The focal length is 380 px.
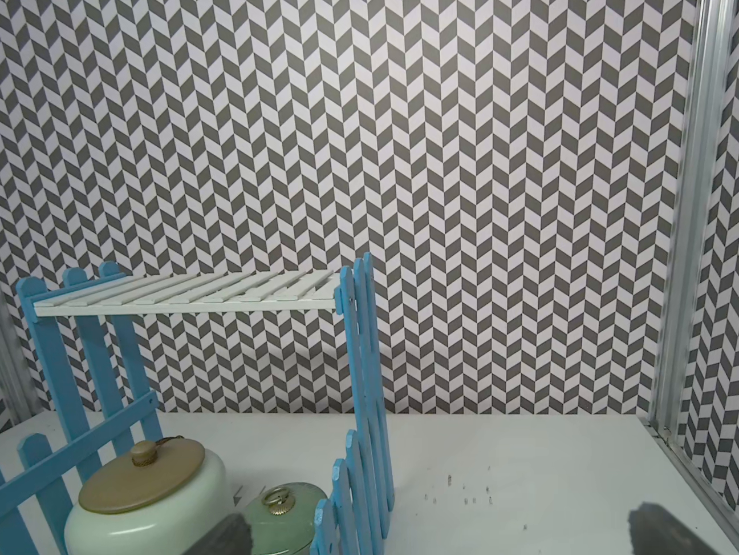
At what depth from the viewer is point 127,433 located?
461 millimetres

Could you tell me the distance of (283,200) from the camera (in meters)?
0.639

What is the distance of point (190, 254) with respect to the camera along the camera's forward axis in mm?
693

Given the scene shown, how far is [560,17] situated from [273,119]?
0.425 m

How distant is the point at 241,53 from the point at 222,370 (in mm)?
488

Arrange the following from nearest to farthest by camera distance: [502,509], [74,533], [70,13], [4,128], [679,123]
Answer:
[74,533] < [502,509] < [679,123] < [70,13] < [4,128]

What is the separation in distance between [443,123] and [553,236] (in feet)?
0.744

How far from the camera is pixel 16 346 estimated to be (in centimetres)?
83.2

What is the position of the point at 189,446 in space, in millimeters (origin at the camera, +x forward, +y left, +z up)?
(413, 186, -166)

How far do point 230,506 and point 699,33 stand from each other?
0.764 meters

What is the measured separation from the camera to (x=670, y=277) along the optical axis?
528 millimetres

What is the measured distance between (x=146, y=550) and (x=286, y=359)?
0.368 metres

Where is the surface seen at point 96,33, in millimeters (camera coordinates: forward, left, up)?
(647, 407, 340)

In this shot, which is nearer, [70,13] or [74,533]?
[74,533]

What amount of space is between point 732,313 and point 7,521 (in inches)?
30.50

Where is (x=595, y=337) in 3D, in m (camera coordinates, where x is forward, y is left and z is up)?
(0.574, -0.364, -0.090)

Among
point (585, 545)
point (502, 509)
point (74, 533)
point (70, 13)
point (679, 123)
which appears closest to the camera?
point (74, 533)

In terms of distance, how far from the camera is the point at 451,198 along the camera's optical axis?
1.908 ft

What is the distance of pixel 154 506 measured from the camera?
13.81 inches

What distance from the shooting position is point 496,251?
1.912 feet

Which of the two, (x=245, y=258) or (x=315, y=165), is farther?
(x=245, y=258)

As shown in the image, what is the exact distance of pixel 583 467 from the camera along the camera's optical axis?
498 millimetres

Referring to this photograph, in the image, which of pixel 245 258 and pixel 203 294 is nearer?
pixel 203 294
